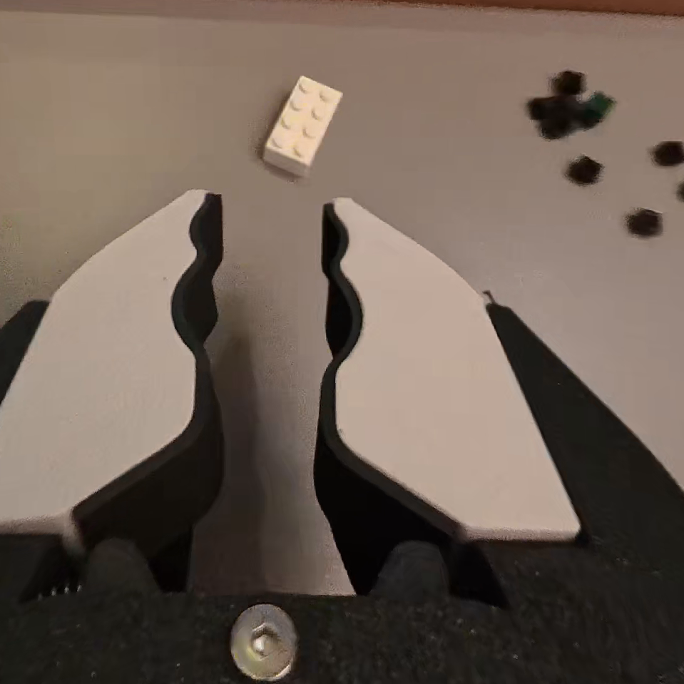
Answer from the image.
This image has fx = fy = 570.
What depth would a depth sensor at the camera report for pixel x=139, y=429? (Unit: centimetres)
7.3
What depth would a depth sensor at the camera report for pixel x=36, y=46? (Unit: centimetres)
18.0
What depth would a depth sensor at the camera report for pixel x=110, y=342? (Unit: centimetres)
8.3
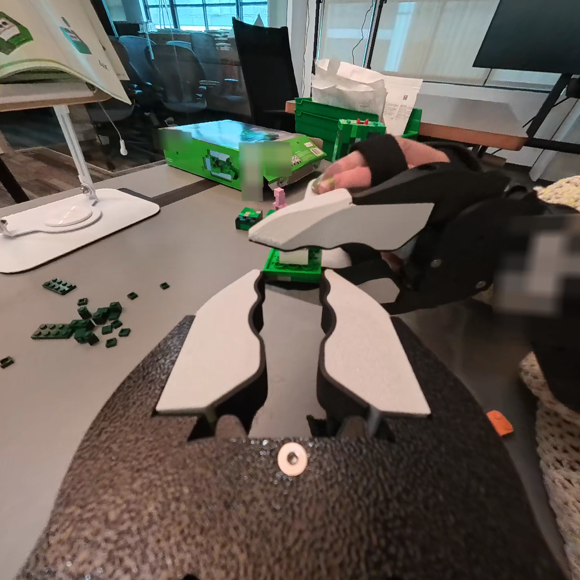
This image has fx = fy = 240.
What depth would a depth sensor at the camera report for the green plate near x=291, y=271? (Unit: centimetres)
13.3
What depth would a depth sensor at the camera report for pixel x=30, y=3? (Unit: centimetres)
25.7
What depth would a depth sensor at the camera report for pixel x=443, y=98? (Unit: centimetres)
131.2
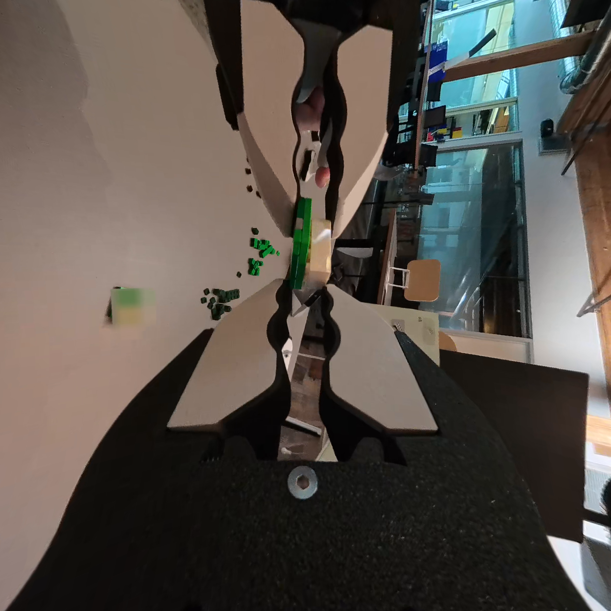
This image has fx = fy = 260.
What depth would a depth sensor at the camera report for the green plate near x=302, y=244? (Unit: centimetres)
11.5
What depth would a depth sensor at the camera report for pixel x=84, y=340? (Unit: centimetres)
24.6
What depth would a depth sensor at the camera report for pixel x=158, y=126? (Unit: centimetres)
29.1
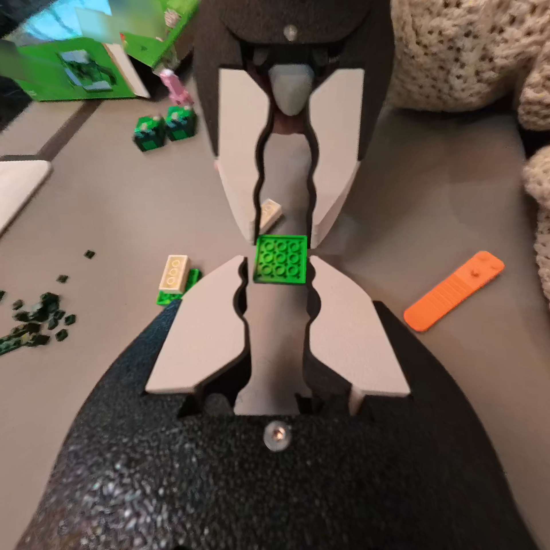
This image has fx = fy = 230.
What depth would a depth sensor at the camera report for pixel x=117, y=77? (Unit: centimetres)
35.0
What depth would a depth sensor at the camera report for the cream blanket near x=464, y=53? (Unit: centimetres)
16.5
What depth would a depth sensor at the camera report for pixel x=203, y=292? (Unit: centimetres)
9.7
